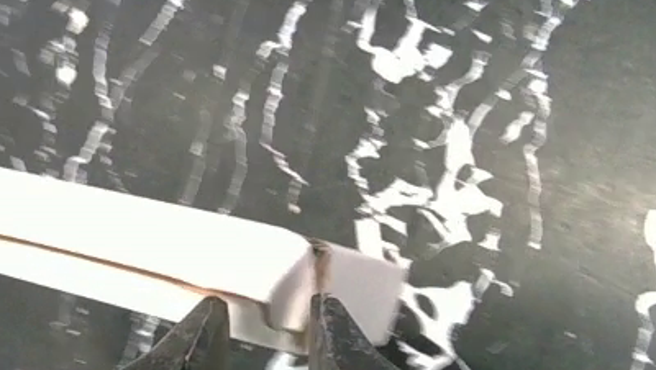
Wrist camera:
> I need the actual distance from the point at 538,105 to the point at 145,162, not the on-screen one. [m] Return JSON.
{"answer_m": 0.142}
> What is the Euclidean distance between the point at 438,292 and the point at 58,67, in m? Return JSON.
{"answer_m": 0.176}
> Given the point at 438,292 and the point at 317,316, return the one farther from the camera. Return JSON.
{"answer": "point at 438,292"}
> Need depth of the point at 538,105 from the camera. [m] Return JSON.
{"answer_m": 0.226}
